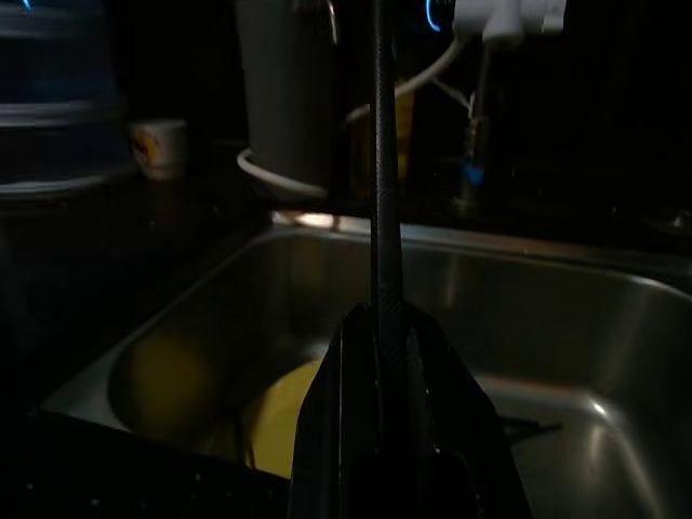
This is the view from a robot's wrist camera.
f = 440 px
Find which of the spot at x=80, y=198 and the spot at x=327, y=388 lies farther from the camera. spot at x=80, y=198
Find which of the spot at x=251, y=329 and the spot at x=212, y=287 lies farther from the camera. spot at x=251, y=329
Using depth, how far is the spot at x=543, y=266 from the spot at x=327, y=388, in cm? 45.5
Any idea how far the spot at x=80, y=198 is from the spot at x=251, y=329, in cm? 28.5
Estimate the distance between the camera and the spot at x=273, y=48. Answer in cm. 48.0
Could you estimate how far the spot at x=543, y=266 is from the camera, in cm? 47.5
